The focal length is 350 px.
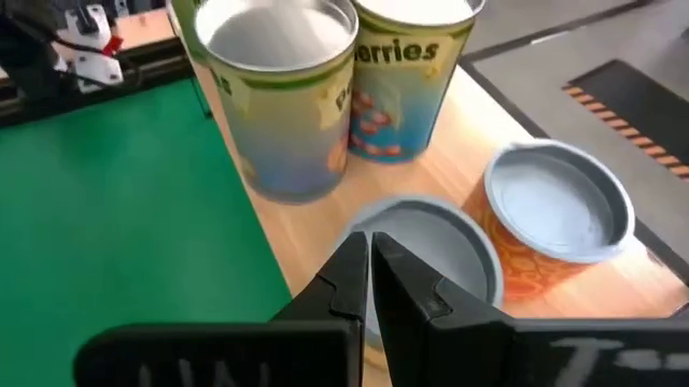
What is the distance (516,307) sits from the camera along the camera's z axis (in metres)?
0.180

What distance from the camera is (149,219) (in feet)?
1.178

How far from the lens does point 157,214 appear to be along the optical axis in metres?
0.363

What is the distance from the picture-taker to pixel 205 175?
0.392 m

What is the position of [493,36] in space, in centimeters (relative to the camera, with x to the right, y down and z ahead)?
(86.5, -87.4, 196.5)

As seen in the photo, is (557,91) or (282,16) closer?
(282,16)

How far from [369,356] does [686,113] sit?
2241 mm

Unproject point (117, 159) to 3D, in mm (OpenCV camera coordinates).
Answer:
(-255, -35, 399)

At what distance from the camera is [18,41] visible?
0.366 meters

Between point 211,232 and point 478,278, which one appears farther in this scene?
point 211,232

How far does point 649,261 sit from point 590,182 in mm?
79

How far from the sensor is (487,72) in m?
1.788

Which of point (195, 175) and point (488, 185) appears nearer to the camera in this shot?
point (488, 185)

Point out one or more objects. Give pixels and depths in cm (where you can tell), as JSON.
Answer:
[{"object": "silvery-topped can", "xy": [437, 247]}, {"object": "orange can", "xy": [560, 215], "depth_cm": 15.6}]

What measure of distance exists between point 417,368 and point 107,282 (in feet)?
1.149

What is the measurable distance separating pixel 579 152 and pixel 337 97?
12.0cm

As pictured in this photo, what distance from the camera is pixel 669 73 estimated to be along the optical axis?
1801mm

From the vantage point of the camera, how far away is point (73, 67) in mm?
427
